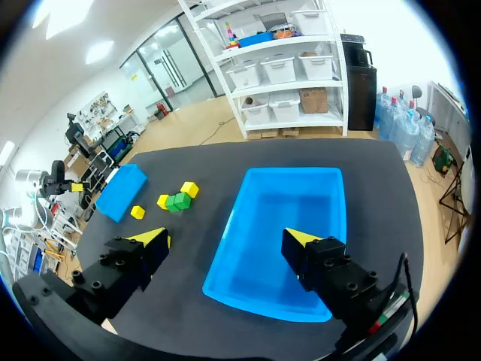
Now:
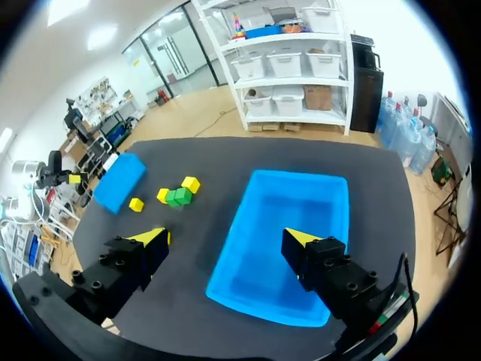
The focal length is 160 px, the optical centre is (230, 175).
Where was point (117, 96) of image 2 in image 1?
[117, 111]
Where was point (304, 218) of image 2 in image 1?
[302, 213]
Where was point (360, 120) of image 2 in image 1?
[357, 119]
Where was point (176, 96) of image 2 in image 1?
[175, 109]
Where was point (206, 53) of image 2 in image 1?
[202, 65]
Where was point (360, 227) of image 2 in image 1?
[360, 218]
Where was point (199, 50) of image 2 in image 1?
[195, 62]
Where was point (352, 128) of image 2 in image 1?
[349, 128]
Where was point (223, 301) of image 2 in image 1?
[220, 298]
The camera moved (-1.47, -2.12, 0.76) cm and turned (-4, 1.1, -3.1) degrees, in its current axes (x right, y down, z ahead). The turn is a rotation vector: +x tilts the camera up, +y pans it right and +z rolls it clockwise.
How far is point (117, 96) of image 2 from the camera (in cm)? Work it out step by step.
In image 1: (117, 111)
Lens distortion: too large to triangulate
Depth: about 291.5 cm
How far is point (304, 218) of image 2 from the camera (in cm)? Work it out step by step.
In image 1: (302, 213)
Lens distortion: too large to triangulate
Depth: about 26.8 cm
